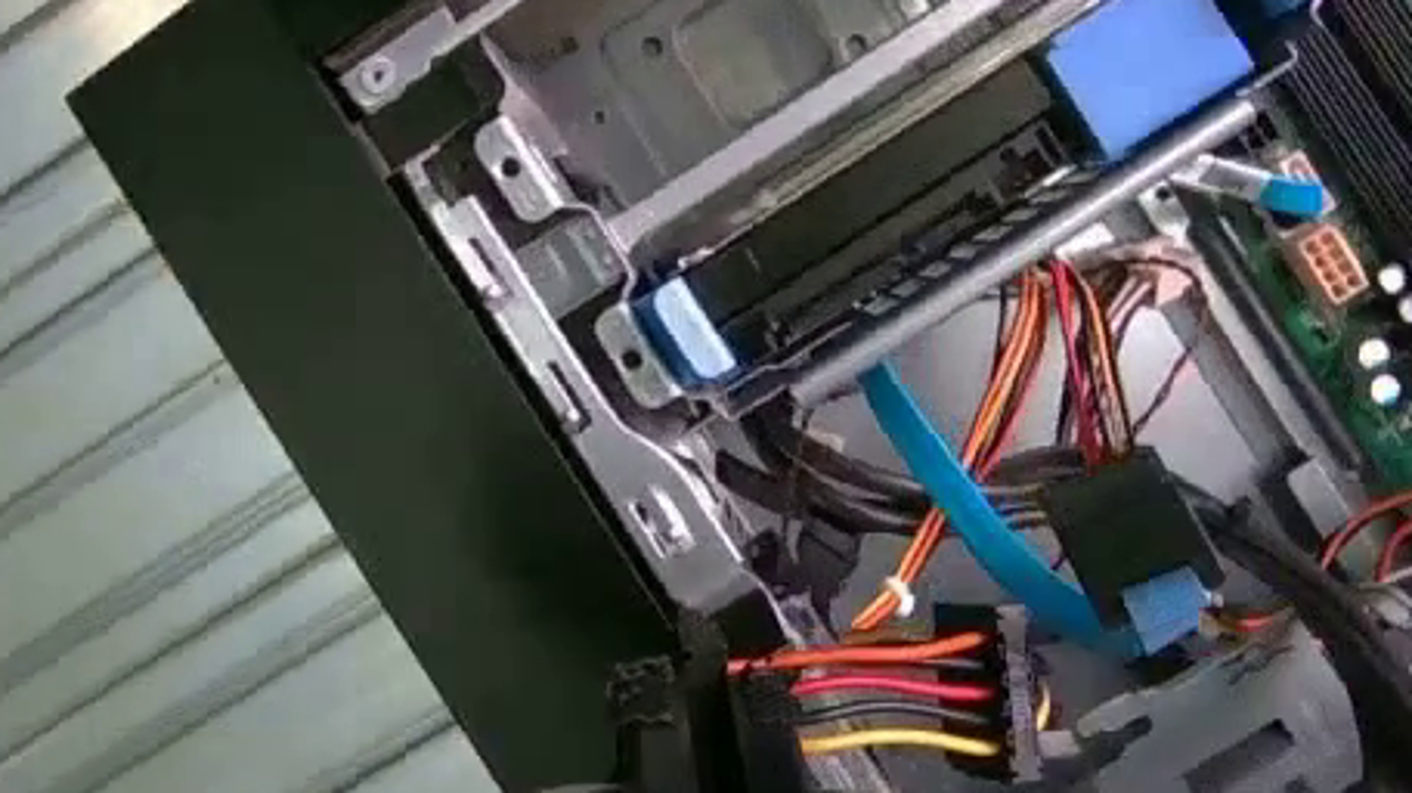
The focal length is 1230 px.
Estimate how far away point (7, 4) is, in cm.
37.0
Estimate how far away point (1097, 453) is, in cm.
28.1
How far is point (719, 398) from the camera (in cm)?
20.3
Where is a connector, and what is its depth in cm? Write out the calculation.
Location: (1323, 258)
Endpoints: (1306, 234), (1351, 301)
Apparent size = sqrt((1351 - 1306)^2 + (301 - 234)^2) = 81 px
Physical size: about 2.0 cm
Depth = focal length * physical size / apparent size = 1230 * 2.0 / 81 = 30.4 cm
